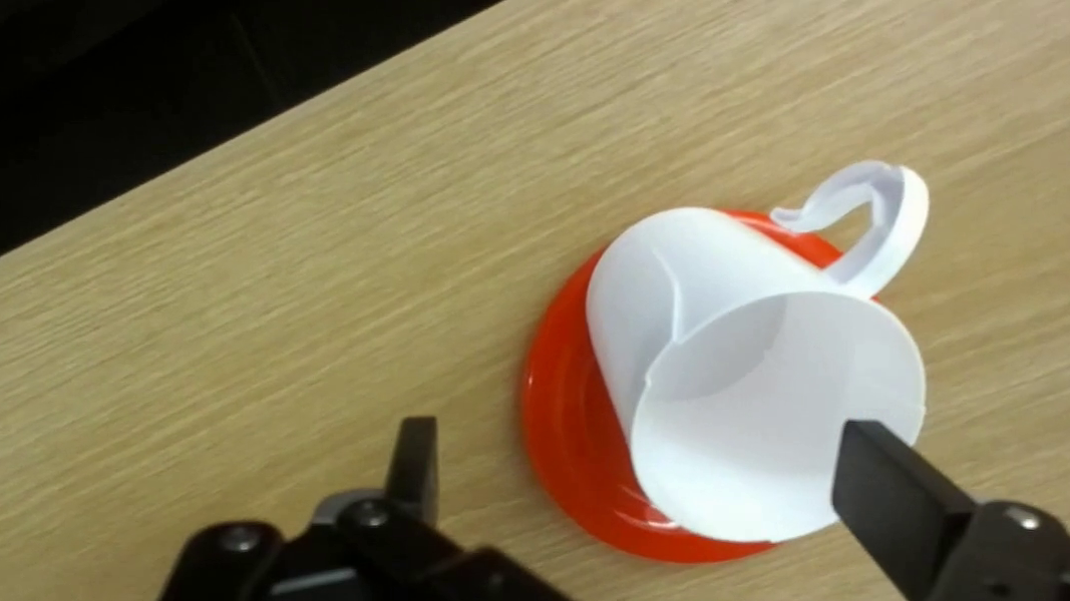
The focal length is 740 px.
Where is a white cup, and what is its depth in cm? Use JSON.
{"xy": [751, 351], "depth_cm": 26.6}
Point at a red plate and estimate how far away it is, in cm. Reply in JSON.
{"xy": [578, 451], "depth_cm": 28.5}
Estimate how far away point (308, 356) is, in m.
0.282
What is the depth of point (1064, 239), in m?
0.273
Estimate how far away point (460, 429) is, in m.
0.291
